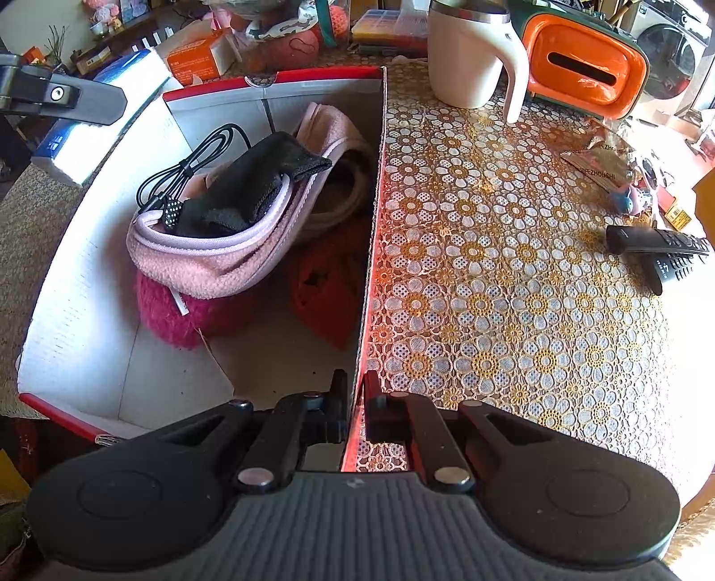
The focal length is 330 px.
Query: Range to the counter @ x=514, y=277? [centimetres]
Result: 22.0 cm.
Query: How far from the camera would you say the spot at x=262, y=510 is? [centimetres]
Result: 4.7 cm.
Query: Estimate the camera's range to the spot at x=391, y=416. [centimetres]
Result: 8.8 cm.
